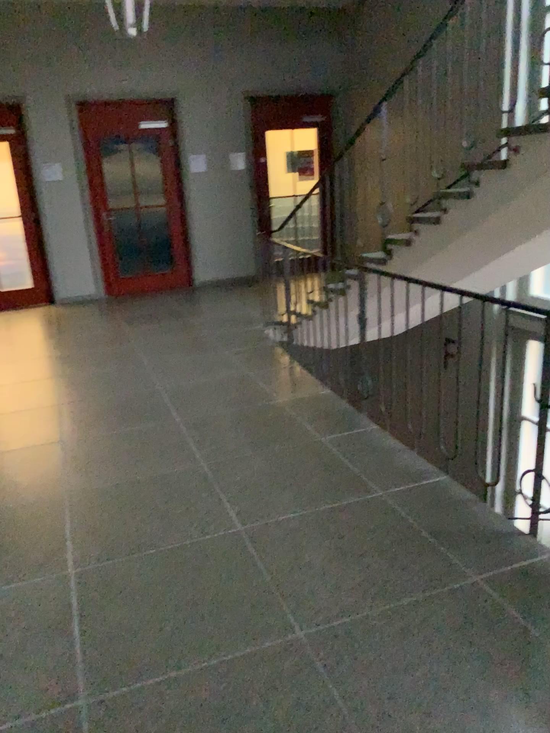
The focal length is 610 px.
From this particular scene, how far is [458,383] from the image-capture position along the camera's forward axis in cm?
277

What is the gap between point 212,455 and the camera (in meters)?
3.30

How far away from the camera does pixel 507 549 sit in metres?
2.36

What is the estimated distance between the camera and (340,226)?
4.82 metres

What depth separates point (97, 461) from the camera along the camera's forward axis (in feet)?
10.8

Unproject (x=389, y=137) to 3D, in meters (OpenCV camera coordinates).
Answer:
(0.79, -1.51, 4.15)

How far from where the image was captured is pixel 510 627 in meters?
1.97

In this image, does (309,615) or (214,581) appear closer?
(309,615)

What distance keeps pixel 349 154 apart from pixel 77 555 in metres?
3.47

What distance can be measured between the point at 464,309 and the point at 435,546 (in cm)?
101

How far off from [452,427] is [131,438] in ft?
5.99

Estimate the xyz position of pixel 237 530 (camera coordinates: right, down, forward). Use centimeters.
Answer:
(-15, 73, 259)

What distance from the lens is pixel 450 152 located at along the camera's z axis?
3.64 m

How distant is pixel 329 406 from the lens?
3.85 m

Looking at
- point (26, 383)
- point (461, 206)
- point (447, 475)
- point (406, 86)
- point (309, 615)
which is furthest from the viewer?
point (26, 383)

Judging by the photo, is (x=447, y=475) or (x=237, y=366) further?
(x=237, y=366)

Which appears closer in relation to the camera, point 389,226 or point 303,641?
point 303,641

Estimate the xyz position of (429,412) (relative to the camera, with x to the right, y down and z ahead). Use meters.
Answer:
(0.77, 0.27, 2.99)

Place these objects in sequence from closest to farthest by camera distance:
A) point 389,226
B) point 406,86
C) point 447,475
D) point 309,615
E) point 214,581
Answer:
1. point 309,615
2. point 214,581
3. point 447,475
4. point 406,86
5. point 389,226

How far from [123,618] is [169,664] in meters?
0.29

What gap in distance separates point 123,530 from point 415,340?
1.67 meters

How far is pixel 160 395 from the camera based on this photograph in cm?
423

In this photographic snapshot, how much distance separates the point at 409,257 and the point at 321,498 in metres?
2.10
